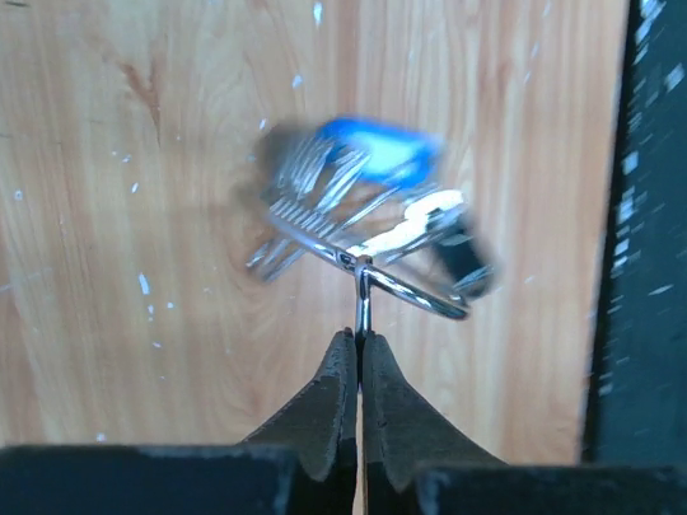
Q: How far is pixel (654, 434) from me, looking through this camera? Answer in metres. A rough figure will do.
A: Approximately 0.30 m
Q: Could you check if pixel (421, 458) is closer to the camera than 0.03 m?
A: No
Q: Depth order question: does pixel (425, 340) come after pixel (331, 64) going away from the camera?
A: Yes
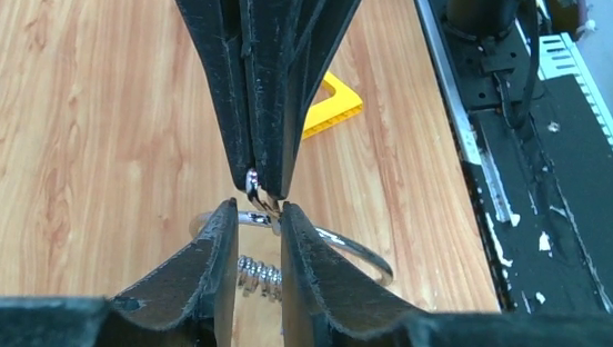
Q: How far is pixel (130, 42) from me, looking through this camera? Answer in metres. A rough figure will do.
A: Approximately 0.51 m
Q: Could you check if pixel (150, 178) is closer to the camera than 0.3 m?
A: No
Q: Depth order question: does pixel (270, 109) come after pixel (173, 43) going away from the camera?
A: No
